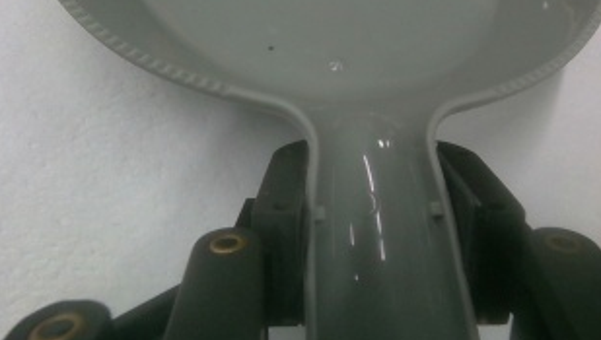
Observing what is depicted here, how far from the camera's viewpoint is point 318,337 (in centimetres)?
7.2

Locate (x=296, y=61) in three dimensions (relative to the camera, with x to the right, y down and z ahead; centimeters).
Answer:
(-0.1, -3.0, 11.6)

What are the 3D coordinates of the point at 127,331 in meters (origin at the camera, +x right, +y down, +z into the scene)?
(-0.025, 0.023, 0.063)

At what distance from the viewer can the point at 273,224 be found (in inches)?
2.88

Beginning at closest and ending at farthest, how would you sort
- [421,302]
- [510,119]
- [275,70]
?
[421,302] → [275,70] → [510,119]

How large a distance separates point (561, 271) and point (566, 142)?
99 millimetres

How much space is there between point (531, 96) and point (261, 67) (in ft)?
0.320

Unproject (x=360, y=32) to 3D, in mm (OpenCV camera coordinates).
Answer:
(18, -42, 125)

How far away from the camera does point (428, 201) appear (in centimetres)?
8.1

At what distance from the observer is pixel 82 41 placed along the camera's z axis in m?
0.138

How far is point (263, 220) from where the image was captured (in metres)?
0.073

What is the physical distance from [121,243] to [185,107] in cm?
4.4

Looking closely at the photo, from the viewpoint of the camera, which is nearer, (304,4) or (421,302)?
(421,302)

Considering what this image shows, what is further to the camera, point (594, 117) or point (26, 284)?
point (594, 117)

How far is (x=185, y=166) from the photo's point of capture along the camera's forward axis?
0.128 m

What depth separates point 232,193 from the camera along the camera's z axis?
12.6 cm

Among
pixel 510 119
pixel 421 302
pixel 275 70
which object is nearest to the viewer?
pixel 421 302

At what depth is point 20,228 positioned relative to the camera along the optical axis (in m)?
0.120

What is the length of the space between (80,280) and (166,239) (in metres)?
0.023

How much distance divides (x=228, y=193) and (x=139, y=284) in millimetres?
34

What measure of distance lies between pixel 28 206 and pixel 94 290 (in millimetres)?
30

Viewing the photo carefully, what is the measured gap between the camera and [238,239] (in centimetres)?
7.1

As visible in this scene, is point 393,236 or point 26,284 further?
point 26,284
